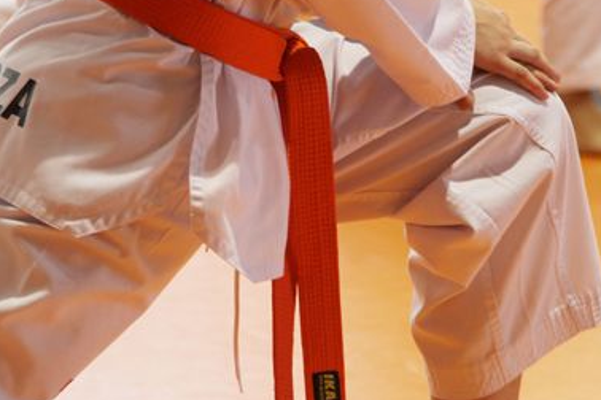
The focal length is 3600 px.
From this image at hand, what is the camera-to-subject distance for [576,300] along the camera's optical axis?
3.54 m

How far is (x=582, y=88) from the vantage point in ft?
23.1

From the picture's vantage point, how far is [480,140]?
3432 millimetres

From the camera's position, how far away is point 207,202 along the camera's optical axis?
10.3 feet

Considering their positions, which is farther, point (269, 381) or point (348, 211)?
point (269, 381)

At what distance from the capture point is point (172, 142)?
3.21m

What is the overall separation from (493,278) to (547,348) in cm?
9

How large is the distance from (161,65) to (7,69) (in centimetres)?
15

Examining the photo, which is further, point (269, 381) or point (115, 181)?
point (269, 381)

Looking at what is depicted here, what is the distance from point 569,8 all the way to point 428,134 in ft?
11.5

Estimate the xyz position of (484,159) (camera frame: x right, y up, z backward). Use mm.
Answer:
(175, 39, -3419)

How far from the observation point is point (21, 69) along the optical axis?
3.24 meters

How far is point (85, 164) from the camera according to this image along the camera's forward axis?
3.17 m

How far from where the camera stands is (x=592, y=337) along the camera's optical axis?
518 cm

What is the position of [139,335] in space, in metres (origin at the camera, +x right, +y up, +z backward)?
(-0.23, -0.20, -5.22)

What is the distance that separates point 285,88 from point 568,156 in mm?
330

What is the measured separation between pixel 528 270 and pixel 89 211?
0.54 m

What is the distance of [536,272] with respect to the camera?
3.50 meters

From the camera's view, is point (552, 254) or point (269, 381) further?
point (269, 381)

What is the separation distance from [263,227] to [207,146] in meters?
0.11

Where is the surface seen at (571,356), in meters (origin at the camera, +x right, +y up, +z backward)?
(0.38, -0.22, -5.06)
